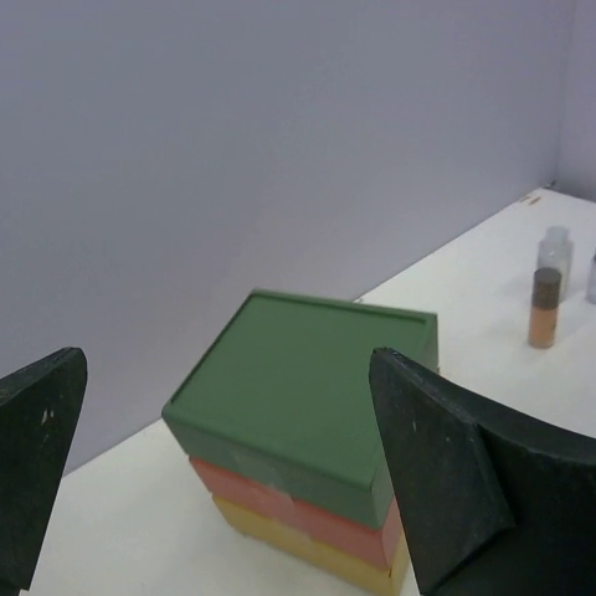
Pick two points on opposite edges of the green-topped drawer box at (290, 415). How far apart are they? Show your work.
Actual size ≈ 18.2 cm
Opposite edges: (267, 483), (329, 301)
Apparent size = √((329 - 267)² + (483 - 301)²) = 192 px
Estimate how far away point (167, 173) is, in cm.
56.6
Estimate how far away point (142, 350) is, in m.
0.661
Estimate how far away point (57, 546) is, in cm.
59.0
